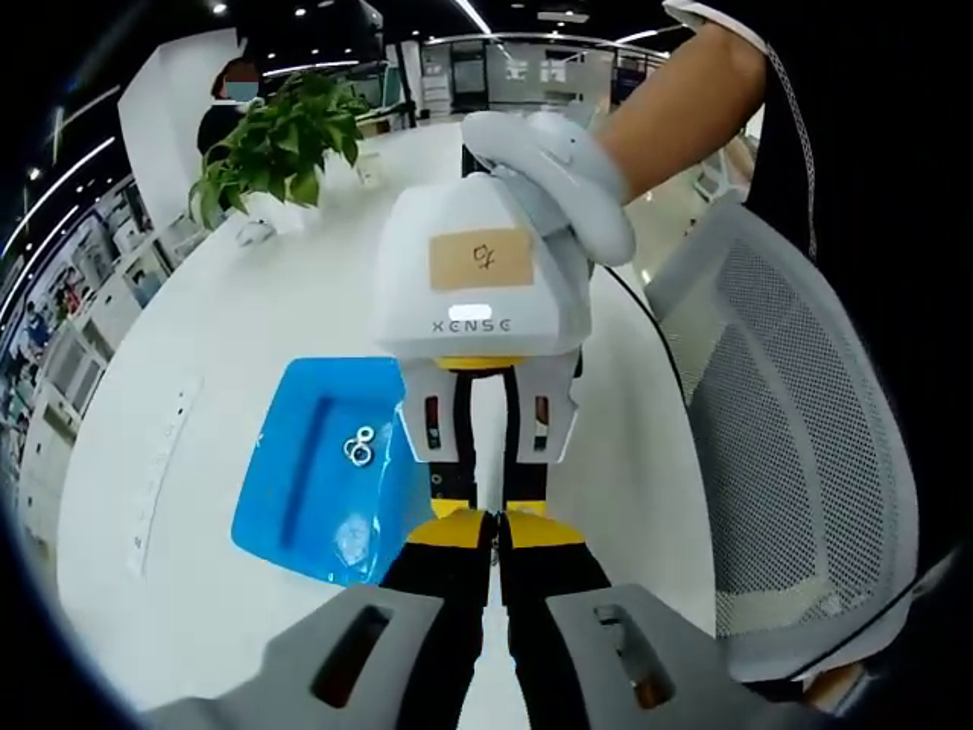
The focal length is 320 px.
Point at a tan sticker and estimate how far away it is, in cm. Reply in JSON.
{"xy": [472, 259], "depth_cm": 7.7}
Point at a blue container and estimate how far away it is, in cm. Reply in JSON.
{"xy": [332, 520], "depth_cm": 20.4}
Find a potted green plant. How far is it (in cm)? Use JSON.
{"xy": [275, 151], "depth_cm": 35.9}
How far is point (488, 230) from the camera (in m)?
0.08
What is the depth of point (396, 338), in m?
0.08
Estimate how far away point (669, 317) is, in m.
0.35
